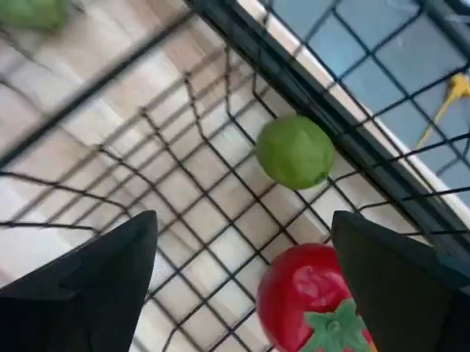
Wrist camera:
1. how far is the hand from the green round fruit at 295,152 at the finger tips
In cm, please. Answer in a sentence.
The green round fruit at 295,152 lies roughly 10 cm from the fingertips.
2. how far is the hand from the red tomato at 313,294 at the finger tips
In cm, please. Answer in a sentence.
The red tomato at 313,294 lies roughly 9 cm from the fingertips.
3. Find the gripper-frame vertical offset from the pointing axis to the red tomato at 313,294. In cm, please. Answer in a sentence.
The up/down offset of the red tomato at 313,294 from the tool axis, in the gripper's frame, is 7 cm down.
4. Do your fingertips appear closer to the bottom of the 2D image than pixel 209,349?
No.
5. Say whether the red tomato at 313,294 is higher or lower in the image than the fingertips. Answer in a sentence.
The red tomato at 313,294 is lower in the image.
